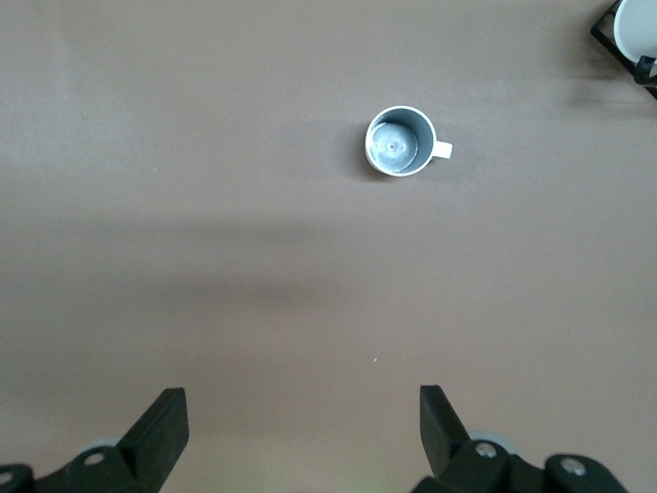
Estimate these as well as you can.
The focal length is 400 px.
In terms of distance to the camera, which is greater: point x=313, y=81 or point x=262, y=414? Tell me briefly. Of the pair point x=313, y=81 and point x=262, y=414, the one farther out is point x=262, y=414.
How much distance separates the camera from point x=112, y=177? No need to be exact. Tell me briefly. From where the picture was taken, point x=112, y=177 is about 23 inches away.
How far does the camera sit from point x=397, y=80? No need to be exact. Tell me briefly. Point x=397, y=80 lies at roughly 21 inches from the camera.
